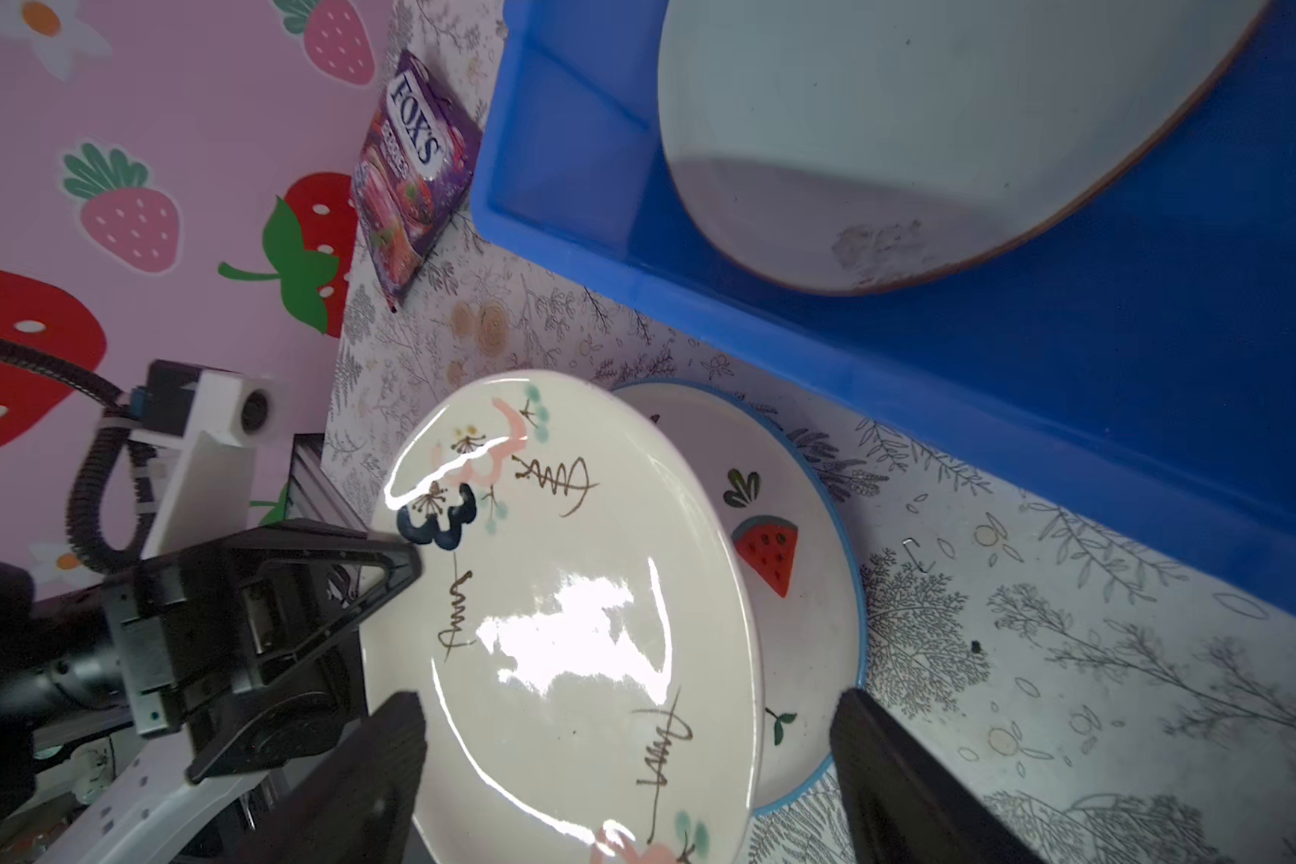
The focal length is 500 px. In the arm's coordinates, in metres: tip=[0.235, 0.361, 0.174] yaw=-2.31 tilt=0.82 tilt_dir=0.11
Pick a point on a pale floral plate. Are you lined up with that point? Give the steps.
Pale floral plate: at (570, 636)
Where the gripper would land if it went straight down: (762, 629)
Gap right in the picture: about -0.084 m
Gap up in the picture: about -0.020 m
Picture right, in the arm's axes = (cos(yaw), sin(yaw)) = (cos(-2.31), sin(-2.31)) = (-0.674, -0.739)
Picture up, in the arm's axes = (-sin(yaw), cos(yaw)) = (0.739, -0.674)
Move = gap right * picture right + gap up * picture up = -0.084 * (-0.674, -0.739) + (-0.020) * (0.739, -0.674) = (0.042, 0.076) m
Goal = tip + move = (0.235, 0.361) + (0.042, 0.076) = (0.277, 0.437) m
Length of the move = sqrt(0.042^2 + 0.076^2) = 0.087 m
Lined up (within 0.02 m)? 0.087 >= 0.02, so no
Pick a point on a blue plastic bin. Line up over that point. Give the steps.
Blue plastic bin: at (1132, 365)
Where the gripper would land if it went straight down: (762, 629)
Gap right in the picture: about 0.088 m
Gap up in the picture: about 0.073 m
Picture right, in the arm's axes = (cos(yaw), sin(yaw)) = (cos(-2.31), sin(-2.31)) = (-0.674, -0.739)
Picture up, in the arm's axes = (-sin(yaw), cos(yaw)) = (0.739, -0.674)
Move = gap right * picture right + gap up * picture up = 0.088 * (-0.674, -0.739) + 0.073 * (0.739, -0.674) = (-0.005, -0.114) m
Goal = tip + move = (0.235, 0.361) + (-0.005, -0.114) = (0.230, 0.247) m
Length of the move = sqrt((-0.005)^2 + (-0.114)^2) = 0.114 m
Lined up before moving (within 0.02 m)? 0.114 >= 0.02, so no
